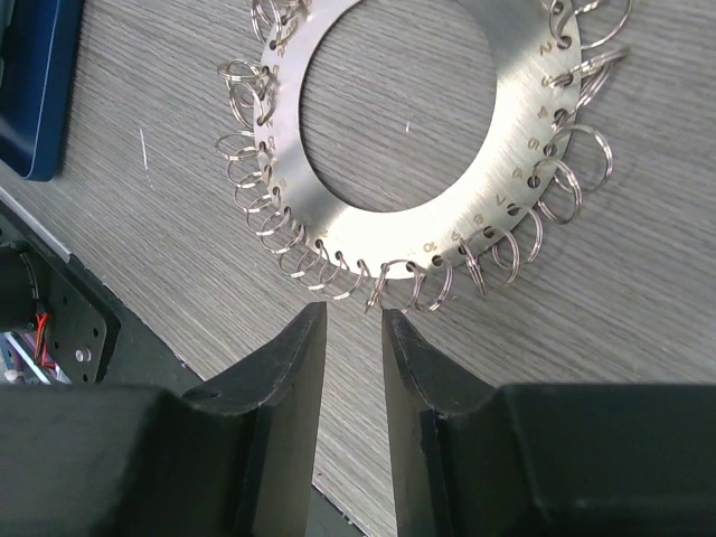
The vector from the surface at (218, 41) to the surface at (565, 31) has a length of 16.1 cm.
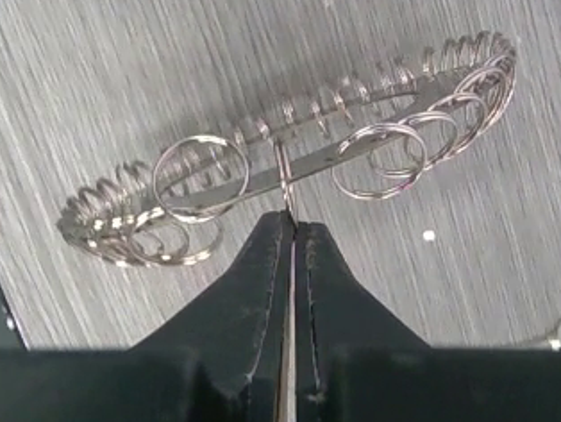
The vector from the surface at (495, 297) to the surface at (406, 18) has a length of 13.6 cm.
